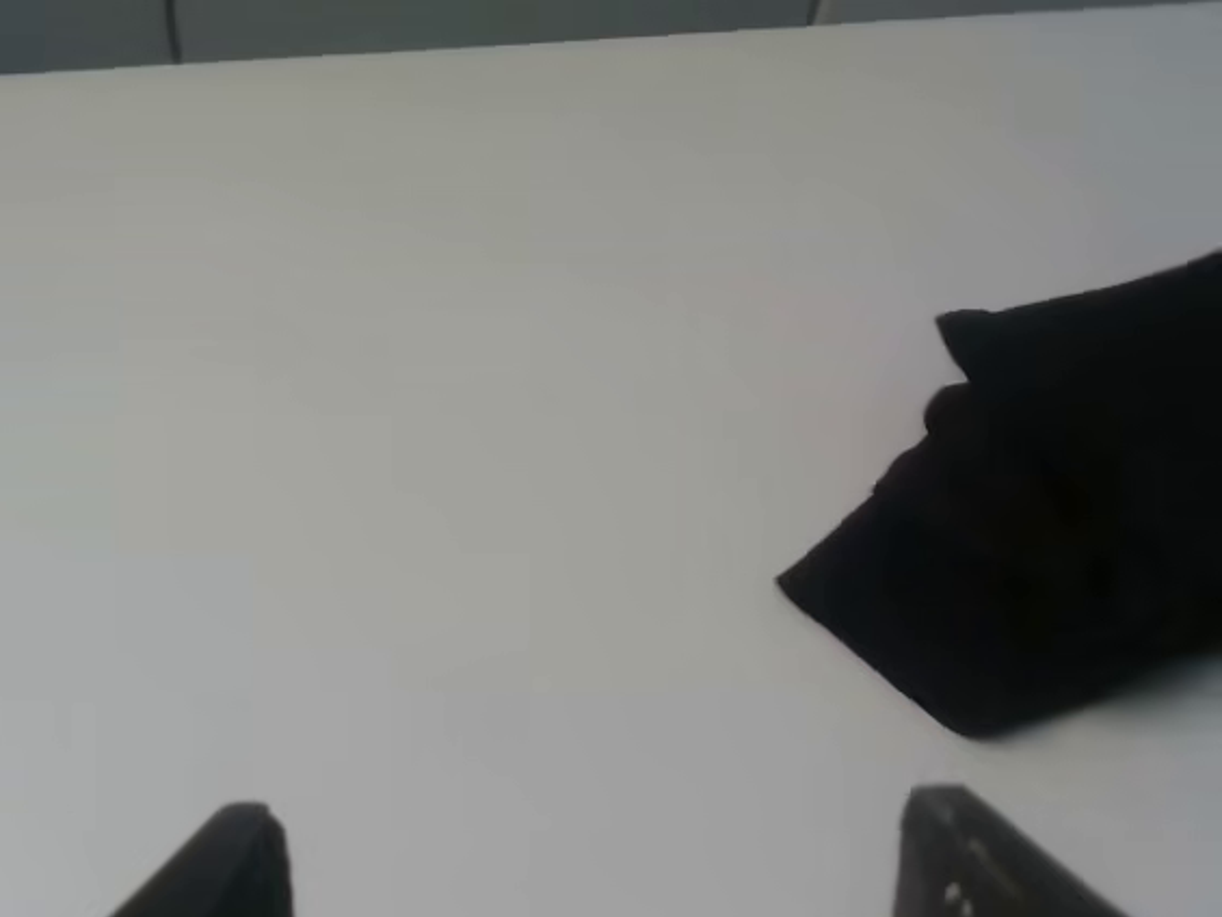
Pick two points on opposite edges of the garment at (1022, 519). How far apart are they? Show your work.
Actual size: about 13.2 cm
Edge pixels: (976, 312), (1065, 708)
Size in pixels = sqrt((1065 - 976)^2 + (708 - 312)^2) = 406 px
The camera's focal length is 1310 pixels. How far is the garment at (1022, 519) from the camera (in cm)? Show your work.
Distance from the camera = focal length * actual size / size in pixels = 1310 * 13.2 / 406 = 42.6 cm
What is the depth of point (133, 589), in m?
0.428
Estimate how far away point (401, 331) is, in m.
0.516
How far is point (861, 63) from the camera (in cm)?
67.0
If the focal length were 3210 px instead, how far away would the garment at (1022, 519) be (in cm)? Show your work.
Distance from the camera = focal length * actual size / size in pixels = 3210 * 13.2 / 406 = 104.4 cm
